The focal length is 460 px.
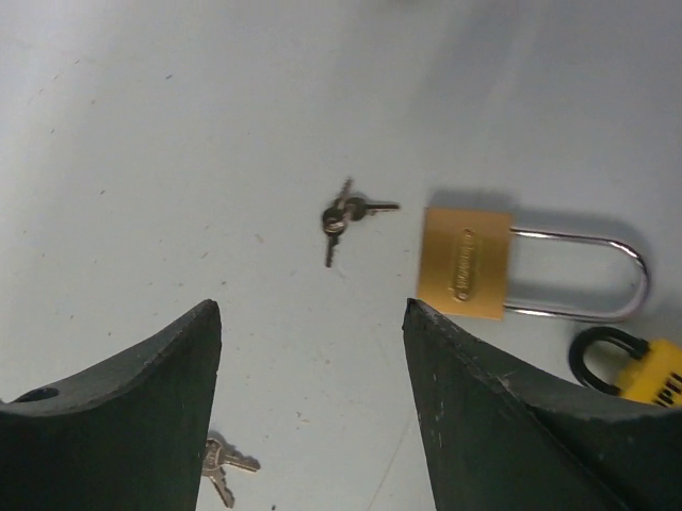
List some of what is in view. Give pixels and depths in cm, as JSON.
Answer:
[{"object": "yellow padlock", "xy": [674, 373], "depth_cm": 21.2}, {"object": "brass padlock", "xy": [466, 262], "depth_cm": 24.1}]

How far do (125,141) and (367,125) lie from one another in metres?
0.164

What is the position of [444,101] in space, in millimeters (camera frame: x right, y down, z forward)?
(59, -88, 267)

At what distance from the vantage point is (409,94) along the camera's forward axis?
10.67 inches

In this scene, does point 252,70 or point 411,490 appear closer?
point 411,490

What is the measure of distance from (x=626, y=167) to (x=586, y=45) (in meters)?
0.071

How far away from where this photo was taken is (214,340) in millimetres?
133

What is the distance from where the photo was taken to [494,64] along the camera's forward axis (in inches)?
10.39

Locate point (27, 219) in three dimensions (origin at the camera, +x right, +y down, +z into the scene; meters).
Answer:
(-0.223, -0.025, 0.311)

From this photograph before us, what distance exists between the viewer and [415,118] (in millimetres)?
269

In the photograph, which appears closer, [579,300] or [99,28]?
[579,300]

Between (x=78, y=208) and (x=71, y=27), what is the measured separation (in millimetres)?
134

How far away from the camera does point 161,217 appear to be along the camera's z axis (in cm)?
29.2

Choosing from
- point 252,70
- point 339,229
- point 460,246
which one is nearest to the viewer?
point 460,246

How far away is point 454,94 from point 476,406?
22.2 centimetres

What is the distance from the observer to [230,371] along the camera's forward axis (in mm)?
275

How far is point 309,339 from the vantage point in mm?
268

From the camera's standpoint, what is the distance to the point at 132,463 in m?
0.073
